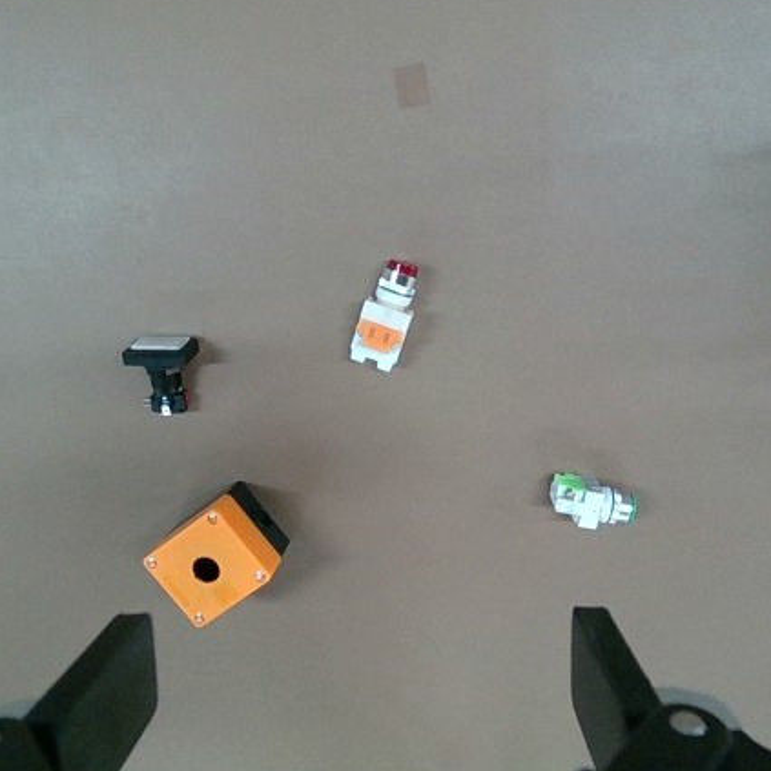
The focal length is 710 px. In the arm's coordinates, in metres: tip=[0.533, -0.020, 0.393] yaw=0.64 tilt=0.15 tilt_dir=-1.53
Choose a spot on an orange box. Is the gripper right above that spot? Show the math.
Orange box: pixel (221, 556)
Spot straight below the gripper: (441, 332)
Error right in the image ≈ -0.167 m
Error up in the image ≈ -0.161 m
Image right, in the arm's axes = (cos(yaw), sin(yaw)) = (cos(0.64), sin(0.64)) = (0.802, 0.597)
Image up, in the arm's axes = (-sin(yaw), cos(yaw)) = (-0.597, 0.802)
Move = error right · image right + error up · image up = -0.167 · (0.802, 0.597) + (-0.161) · (-0.597, 0.802) = (-0.038, -0.229) m
New position = tip + move = (0.533, -0.020) + (-0.038, -0.229) = (0.495, -0.249) m
Distance to move = √((-0.038)² + (-0.229)²) = 0.232 m
Lined up (within 0.02 m)? 0.232 ≥ 0.02, so no
